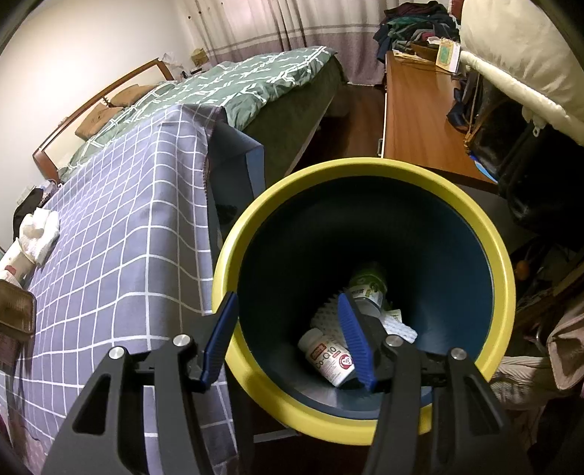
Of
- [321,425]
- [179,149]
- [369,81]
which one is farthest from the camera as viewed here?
[369,81]

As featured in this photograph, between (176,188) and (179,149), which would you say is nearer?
(176,188)

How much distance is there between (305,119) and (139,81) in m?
2.314

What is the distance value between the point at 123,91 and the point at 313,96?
2.126 meters

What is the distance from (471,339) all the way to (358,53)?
2.748 metres

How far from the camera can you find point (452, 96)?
57.3 cm

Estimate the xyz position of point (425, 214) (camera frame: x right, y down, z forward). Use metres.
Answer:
(0.136, -0.023, 0.204)

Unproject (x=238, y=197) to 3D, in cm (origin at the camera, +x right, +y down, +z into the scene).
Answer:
(-11.3, -8.4, 47.2)

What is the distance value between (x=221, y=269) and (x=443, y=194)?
8.09 inches

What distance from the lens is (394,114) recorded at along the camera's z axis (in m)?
0.515

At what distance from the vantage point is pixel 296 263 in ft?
0.810

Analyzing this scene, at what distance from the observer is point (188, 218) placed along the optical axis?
194 millimetres

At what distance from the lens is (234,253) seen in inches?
6.89

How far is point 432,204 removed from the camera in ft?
0.630

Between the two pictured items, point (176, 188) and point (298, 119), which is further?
point (298, 119)

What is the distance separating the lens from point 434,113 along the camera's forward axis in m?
0.494

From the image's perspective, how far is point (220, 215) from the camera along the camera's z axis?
46.2 centimetres

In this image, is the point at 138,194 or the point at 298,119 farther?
the point at 298,119

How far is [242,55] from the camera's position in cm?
220.5

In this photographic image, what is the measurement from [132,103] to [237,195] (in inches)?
87.11

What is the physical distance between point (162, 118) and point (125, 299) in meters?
0.274

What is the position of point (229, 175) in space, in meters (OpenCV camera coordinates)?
(-0.121, -0.120, 0.421)

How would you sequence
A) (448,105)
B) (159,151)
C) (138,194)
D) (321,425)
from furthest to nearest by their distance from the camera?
(448,105), (159,151), (138,194), (321,425)
